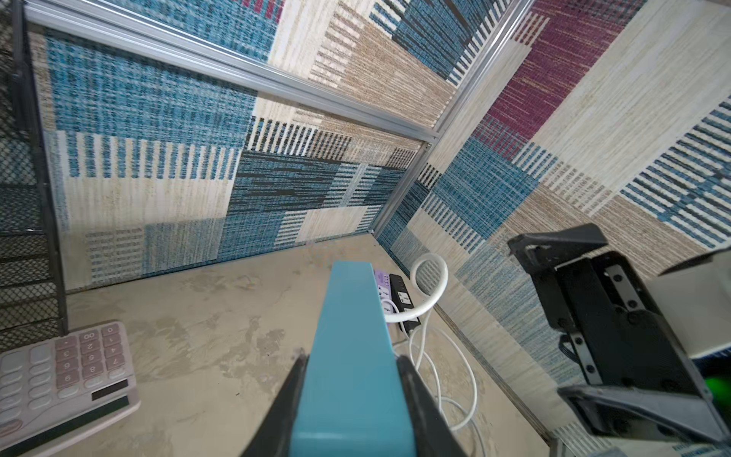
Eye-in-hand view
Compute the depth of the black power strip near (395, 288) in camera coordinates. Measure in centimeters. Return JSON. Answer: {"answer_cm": 71.3}
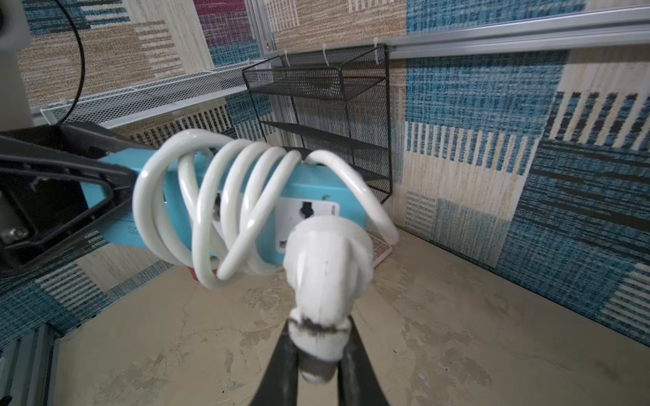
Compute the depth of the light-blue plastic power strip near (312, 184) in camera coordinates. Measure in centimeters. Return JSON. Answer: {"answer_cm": 13.1}
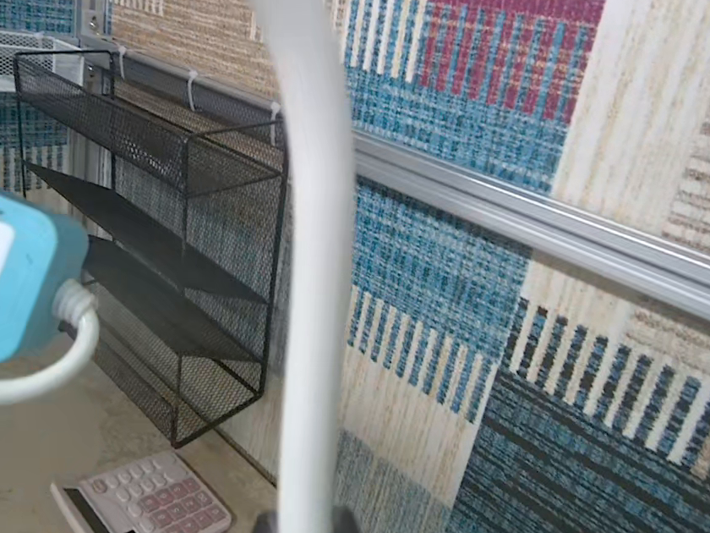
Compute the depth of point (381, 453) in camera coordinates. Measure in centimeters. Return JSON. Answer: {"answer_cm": 58.7}
